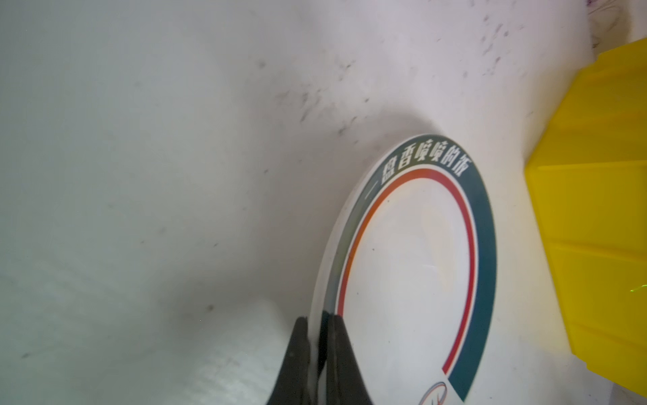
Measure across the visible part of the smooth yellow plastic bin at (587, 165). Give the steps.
Actual size: about 37.0 cm
Edges: (586, 68), (586, 363)
Size in pixels = 363 - 68 = 295 px
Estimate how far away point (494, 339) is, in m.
0.210
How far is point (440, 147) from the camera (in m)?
0.140
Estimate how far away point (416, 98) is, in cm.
14.2
